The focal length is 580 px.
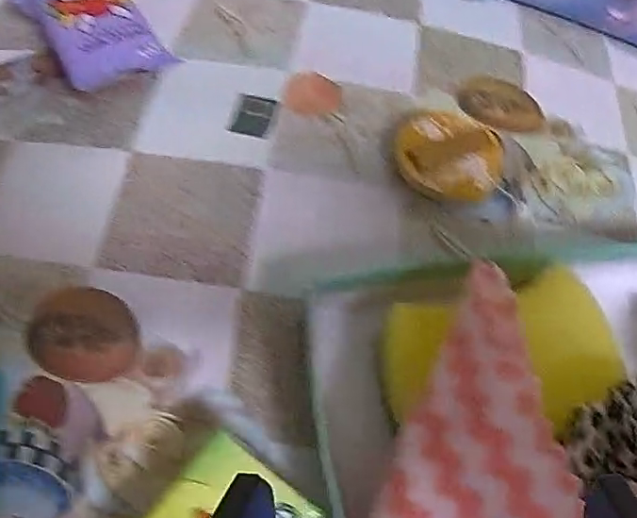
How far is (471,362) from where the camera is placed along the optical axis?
0.174 m

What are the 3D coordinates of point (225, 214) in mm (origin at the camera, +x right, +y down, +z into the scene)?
(-42, -20, 255)

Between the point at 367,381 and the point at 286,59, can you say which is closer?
the point at 367,381

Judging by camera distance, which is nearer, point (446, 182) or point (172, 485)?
point (172, 485)

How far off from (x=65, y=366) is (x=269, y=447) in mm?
91

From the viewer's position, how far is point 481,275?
0.640 feet

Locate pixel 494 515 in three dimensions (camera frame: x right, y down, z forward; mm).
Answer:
(52, 77, 157)

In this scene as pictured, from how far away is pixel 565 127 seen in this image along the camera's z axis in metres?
0.305

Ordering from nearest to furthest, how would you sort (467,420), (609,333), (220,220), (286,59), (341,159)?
(467,420)
(609,333)
(220,220)
(341,159)
(286,59)

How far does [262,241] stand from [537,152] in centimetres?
15.5

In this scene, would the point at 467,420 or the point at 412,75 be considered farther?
the point at 412,75

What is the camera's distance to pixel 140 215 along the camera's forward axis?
9.88 inches

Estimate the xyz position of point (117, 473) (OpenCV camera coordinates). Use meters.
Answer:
(-0.081, 0.079, 0.204)

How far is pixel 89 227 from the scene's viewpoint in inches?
9.67

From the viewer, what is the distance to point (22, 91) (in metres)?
0.275

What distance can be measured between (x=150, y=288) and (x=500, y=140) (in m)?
0.191

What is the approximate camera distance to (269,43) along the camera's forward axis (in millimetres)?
302

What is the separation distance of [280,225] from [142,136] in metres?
0.084

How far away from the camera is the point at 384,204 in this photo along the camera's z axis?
26.7cm

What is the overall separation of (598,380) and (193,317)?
166 mm

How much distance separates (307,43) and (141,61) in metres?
0.091

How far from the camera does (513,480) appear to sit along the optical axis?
0.157 m

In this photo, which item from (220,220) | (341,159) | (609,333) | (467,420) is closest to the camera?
(467,420)
